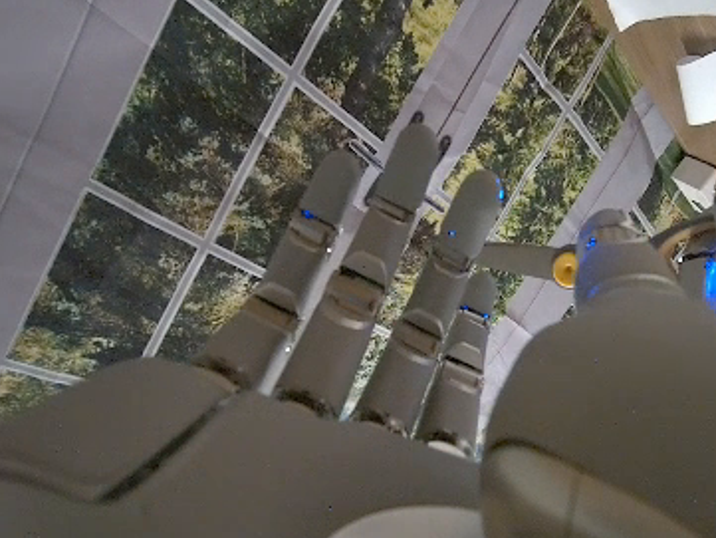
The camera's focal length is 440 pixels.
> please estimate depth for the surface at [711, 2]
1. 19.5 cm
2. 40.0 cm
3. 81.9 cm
2
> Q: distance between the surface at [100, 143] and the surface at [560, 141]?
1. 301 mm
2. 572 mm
2
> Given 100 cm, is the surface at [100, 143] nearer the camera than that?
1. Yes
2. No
1
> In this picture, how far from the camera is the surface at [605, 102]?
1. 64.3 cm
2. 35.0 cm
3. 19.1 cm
1
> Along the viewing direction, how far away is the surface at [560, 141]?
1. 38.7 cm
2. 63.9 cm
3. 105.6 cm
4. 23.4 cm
2
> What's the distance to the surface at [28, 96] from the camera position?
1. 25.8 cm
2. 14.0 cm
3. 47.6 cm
3
